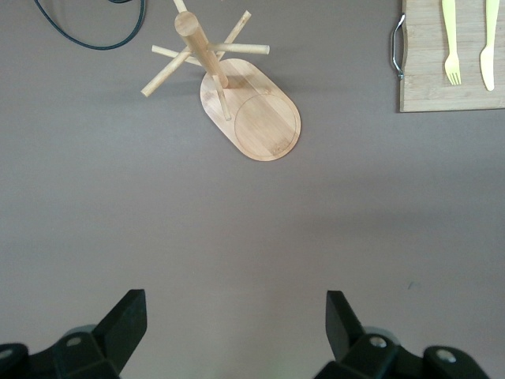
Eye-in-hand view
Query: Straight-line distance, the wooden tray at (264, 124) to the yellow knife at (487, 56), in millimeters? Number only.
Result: 431
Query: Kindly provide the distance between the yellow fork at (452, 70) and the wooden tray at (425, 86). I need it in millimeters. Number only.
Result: 54
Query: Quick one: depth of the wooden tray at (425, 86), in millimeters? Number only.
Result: 576
